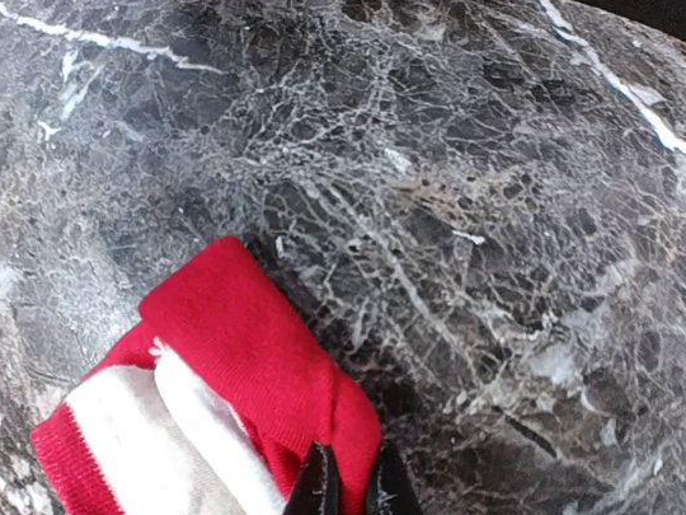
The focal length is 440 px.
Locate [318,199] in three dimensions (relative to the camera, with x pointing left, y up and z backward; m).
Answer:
(0.007, 0.016, -0.119)

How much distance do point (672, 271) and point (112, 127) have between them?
18.9 cm

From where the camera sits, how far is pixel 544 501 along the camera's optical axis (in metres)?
0.09

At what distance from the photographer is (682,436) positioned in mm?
86

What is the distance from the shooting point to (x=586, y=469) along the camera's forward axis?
89 millimetres

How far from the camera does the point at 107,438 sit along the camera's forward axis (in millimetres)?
88

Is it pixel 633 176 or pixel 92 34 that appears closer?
pixel 633 176

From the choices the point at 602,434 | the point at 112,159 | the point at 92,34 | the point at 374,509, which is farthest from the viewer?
the point at 92,34

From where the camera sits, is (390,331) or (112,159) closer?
(390,331)

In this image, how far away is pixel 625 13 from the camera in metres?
0.12

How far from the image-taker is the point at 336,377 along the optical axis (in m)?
0.09

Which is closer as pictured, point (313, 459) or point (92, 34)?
point (313, 459)

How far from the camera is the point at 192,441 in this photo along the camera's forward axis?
8.8 centimetres

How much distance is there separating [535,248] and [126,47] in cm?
17.0

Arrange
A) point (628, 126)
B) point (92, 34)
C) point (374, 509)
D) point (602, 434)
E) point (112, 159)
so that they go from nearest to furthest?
point (374, 509)
point (602, 434)
point (628, 126)
point (112, 159)
point (92, 34)

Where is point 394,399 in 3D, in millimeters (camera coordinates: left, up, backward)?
(-12, -35, -102)

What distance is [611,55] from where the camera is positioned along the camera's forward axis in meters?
0.12

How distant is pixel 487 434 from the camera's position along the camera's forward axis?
96 mm

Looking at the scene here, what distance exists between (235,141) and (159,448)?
90mm

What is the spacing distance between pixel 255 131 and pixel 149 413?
86mm

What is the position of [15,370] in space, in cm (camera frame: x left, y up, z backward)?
(11.5, -3.8, -11.9)

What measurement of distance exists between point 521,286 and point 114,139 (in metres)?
0.14

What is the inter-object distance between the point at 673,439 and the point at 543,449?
0.04m
